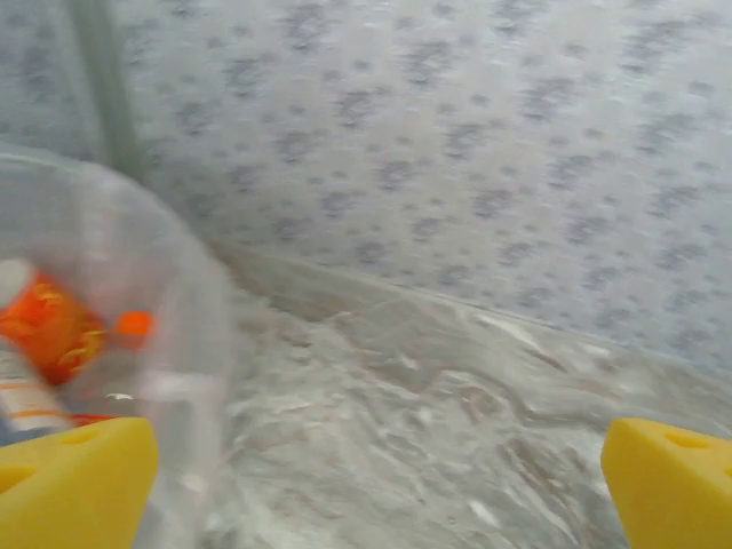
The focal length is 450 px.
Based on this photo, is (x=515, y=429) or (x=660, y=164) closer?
(x=660, y=164)

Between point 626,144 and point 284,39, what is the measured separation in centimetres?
34.2

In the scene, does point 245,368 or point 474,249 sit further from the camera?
point 474,249

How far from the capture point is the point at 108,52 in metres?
0.440

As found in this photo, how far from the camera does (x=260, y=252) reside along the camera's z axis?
612 millimetres

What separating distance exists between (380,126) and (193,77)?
7.81 inches

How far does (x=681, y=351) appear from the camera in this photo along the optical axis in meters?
0.643

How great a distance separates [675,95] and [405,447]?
0.424 metres

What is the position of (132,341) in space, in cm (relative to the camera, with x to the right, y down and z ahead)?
(-16.1, 4.5, 30.0)

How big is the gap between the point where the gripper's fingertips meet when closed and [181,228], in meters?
0.187

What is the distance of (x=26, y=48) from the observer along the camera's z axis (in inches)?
14.85

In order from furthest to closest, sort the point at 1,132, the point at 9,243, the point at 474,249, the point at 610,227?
the point at 474,249 > the point at 610,227 > the point at 1,132 > the point at 9,243

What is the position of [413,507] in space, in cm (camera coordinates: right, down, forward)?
(4.1, 23.0, 44.2)

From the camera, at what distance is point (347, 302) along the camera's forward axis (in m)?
0.585

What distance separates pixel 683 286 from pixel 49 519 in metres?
0.655

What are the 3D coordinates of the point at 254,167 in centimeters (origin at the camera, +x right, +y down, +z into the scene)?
(-13.8, -12.7, 53.0)

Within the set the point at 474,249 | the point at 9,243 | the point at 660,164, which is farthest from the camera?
the point at 474,249

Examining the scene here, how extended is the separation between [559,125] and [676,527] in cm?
42.5

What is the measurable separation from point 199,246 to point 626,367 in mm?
596

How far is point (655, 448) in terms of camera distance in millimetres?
76

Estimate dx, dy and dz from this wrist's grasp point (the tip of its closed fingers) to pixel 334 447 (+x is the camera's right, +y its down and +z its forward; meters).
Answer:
(-0.040, 0.144, 0.371)

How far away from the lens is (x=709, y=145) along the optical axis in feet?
1.380

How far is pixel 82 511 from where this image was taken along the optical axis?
0.073 metres

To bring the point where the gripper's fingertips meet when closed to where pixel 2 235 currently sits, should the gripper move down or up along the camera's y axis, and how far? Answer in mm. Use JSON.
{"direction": "up", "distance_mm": 61}

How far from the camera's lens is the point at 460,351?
1.877ft

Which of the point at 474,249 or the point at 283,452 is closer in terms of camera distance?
the point at 283,452

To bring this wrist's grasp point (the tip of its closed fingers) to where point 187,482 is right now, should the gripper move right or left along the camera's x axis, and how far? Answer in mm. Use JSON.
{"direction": "left", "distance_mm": 72}
